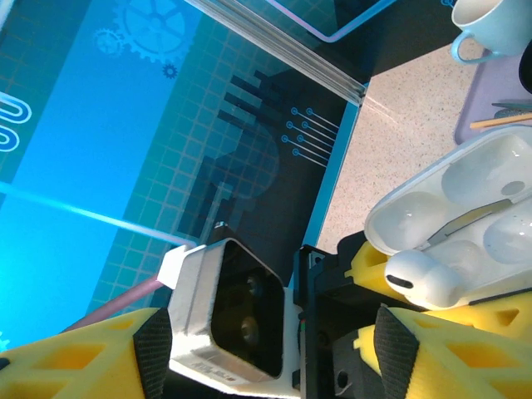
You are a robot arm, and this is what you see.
Question: In the tool frame, where vertically is the case near (x=465, y=199) compared with the gripper's line of pointing, in millimeters?
Answer: up: 29

Question: Find the left/right offset of the case near (x=465, y=199) relative to the tips of the gripper. [millimeters]
Answer: right: 60

Question: Estimate how much forward motion is left before the fingertips come level with the case near (x=465, y=199). [millimeters]
Answer: 22

